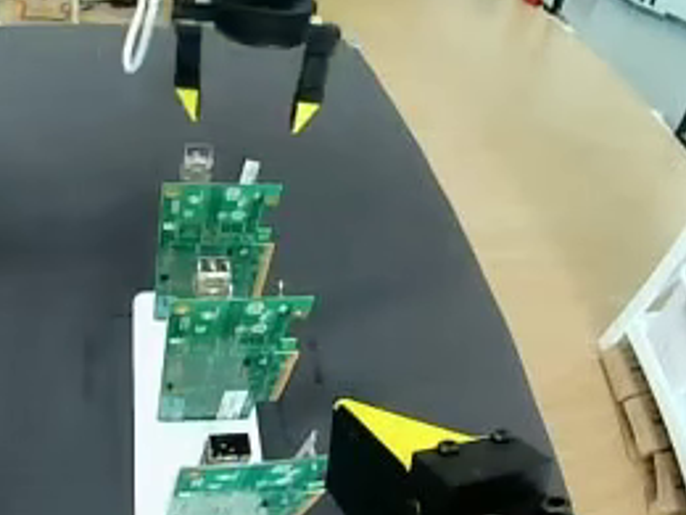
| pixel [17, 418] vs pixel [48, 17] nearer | Pixel [17, 418] |
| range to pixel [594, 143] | 102 in |
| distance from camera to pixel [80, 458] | 12 in |
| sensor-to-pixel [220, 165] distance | 21 in |
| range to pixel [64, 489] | 11 in |
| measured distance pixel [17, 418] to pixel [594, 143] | 111 in |
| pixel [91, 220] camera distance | 17 in |
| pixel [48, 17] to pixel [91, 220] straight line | 94 in |
